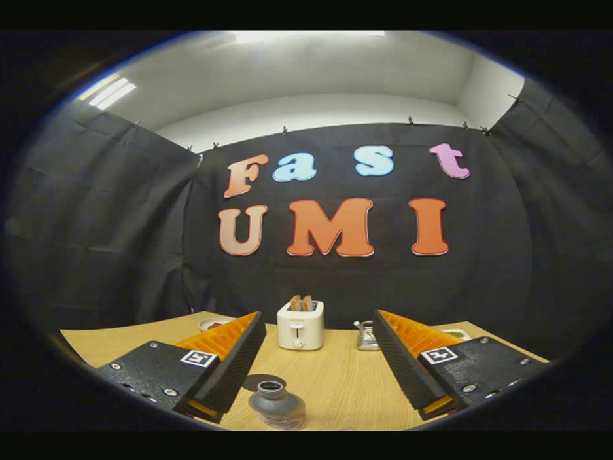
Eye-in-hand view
Euclidean the white toaster seen at (x=300, y=325)–the wooden table seen at (x=338, y=381):
23.0 centimetres
est. distance the plate seen at (x=208, y=322) to point (x=297, y=154):
102.1 centimetres
closest between the white toaster seen at (x=300, y=325) and the plate seen at (x=208, y=322):
the white toaster
closer: point (x=258, y=268) or the wooden table seen at (x=338, y=381):
the wooden table seen at (x=338, y=381)
point (x=297, y=154) observed depth:
106.3 centimetres
